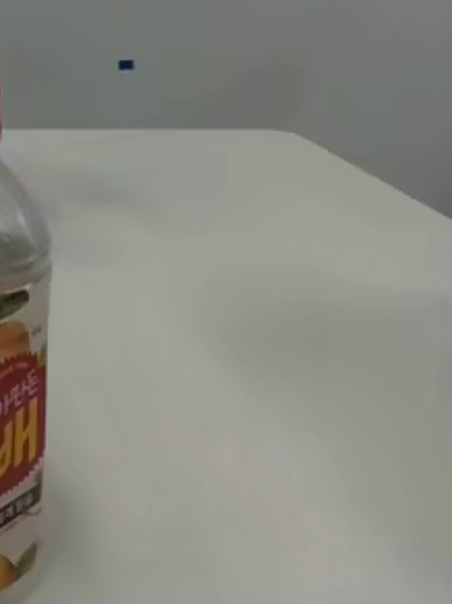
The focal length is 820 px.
Query: How far is the surface at (104, 526) away from the surface at (361, 484)?
Result: 13.7 cm
Query: How far is the surface at (30, 266) away from the surface at (23, 3)?
Result: 130.1 cm
Query: How far is the surface at (166, 351) away from the surface at (309, 424)?
Result: 11.1 cm
Query: Report the depth value at the surface at (309, 424).
Result: About 47.2 cm.
Query: Does the surface at (361, 484) appear closer to the camera than the surface at (30, 266) in this picture? Answer yes or no.
Result: No.
Query: In this image, which is closer: the surface at (166, 351) or the surface at (171, 571)?
Result: Pretty sure it's the surface at (171, 571).
Query: depth of the surface at (23, 3)
Result: Looks like 142.3 cm.
Query: If I'm looking through this camera, how far away is the surface at (104, 526)?
Result: Roughly 37.0 cm.
